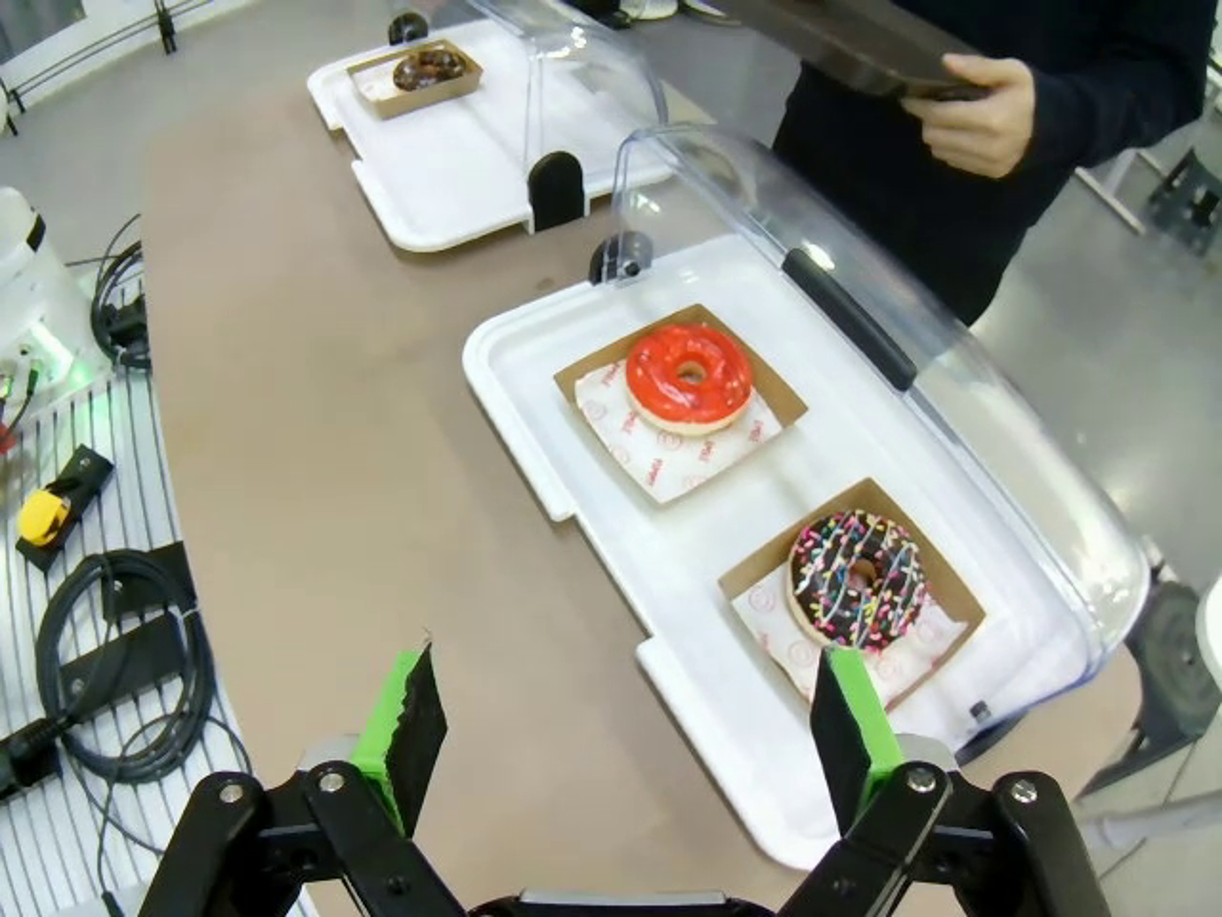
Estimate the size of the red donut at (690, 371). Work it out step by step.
True span ≈ 9.1 cm
Opposite edges: (627, 381), (751, 381)
Span in the image = 751 − 627 = 124 px
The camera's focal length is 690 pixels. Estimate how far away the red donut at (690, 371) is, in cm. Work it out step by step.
Depth = focal length × true span ÷ span in the image = 690 × 9.1 ÷ 124 = 50.6 cm
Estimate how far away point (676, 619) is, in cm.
43.4
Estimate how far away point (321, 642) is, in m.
0.419
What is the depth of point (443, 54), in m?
0.740
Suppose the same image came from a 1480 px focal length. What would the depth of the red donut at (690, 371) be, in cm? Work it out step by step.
Depth = focal length × true span ÷ span in the image = 1480 × 9.1 ÷ 124 = 108.6 cm
